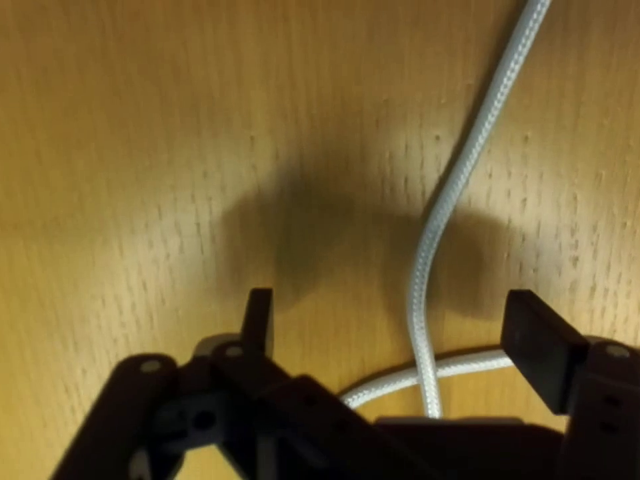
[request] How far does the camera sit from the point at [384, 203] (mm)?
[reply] 169
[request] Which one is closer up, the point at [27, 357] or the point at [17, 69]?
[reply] point at [17, 69]
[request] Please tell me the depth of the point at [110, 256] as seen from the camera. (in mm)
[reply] 172
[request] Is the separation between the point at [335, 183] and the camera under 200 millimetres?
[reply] Yes.
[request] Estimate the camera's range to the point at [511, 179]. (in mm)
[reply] 168
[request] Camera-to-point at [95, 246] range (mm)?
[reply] 171
